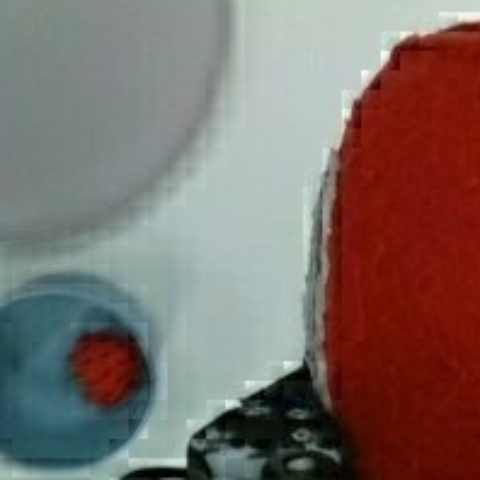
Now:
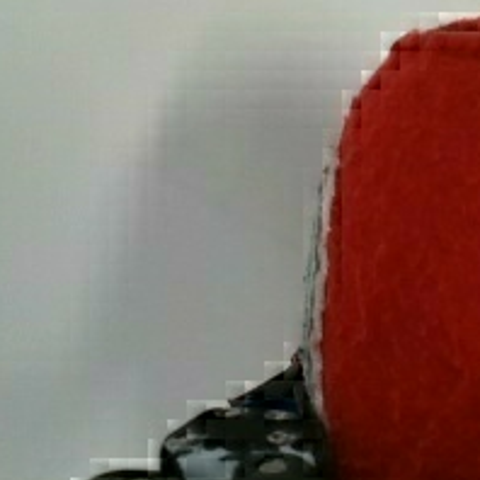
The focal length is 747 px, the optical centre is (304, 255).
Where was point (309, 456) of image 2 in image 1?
on the gripper
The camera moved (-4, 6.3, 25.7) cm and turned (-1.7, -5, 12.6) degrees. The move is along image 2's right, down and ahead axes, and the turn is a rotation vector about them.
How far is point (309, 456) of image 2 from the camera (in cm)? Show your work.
Same point in image 1: it moves with the camera, so can't triangulate
Depth by eye ≈ 11.4 cm
